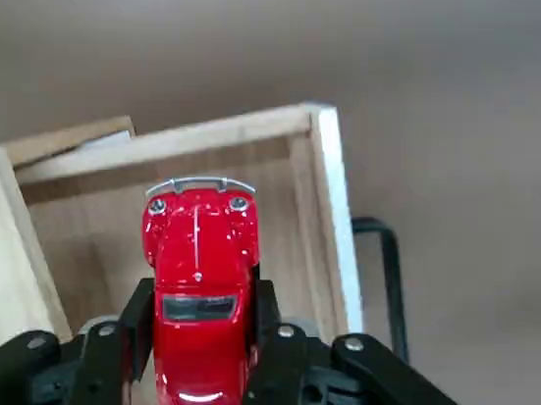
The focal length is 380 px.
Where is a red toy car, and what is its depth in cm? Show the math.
Location: (201, 250)
Endpoints: (155, 291), (251, 290)
Size in pixels = sqrt((251 - 155)**2 + (291 - 290)**2) = 96 px
Real size ~ 3.3 cm
Distance = focal length * real size / size in pixels = 380 * 3.3 / 96 = 13.1 cm
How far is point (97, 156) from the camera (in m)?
0.210
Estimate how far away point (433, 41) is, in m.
0.343
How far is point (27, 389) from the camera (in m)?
0.096
